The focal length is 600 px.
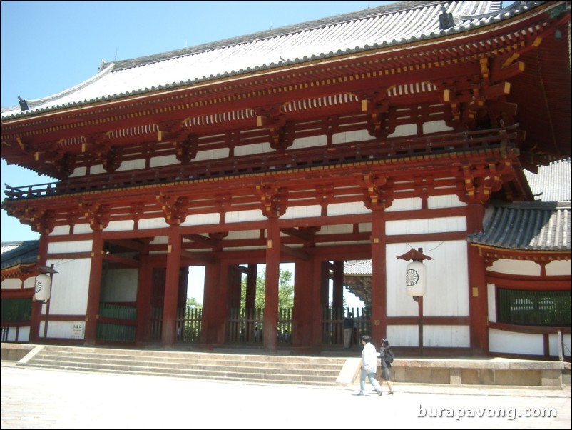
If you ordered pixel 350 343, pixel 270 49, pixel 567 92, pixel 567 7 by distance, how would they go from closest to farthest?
pixel 567 7, pixel 567 92, pixel 350 343, pixel 270 49

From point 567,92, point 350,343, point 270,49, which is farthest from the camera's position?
point 270,49

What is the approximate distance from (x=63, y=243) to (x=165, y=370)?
764 centimetres

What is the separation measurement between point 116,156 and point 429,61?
11062 mm

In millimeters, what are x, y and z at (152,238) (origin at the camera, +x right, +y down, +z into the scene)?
(-4683, 841, 21156)

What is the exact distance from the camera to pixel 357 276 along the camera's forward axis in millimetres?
27891

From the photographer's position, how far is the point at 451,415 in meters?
8.73

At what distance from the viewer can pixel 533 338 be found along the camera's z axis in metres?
14.1

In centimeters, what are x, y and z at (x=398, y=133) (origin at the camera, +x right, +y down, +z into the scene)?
(303, -220, 1622)

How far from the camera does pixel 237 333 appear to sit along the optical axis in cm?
1945

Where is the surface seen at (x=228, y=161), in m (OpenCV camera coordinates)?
(-1.67, -1.54, 17.44)

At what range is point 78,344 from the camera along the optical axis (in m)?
18.9

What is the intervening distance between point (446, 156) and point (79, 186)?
11.7 meters

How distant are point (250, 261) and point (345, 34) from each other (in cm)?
892

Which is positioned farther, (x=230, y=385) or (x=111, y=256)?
(x=111, y=256)

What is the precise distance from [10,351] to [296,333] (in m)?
8.57

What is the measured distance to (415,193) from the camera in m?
15.4

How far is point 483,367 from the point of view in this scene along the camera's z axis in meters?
12.1

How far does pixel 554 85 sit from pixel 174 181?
10.5 metres

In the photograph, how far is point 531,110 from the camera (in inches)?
640

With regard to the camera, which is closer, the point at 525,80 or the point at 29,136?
the point at 525,80

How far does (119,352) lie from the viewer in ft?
53.5
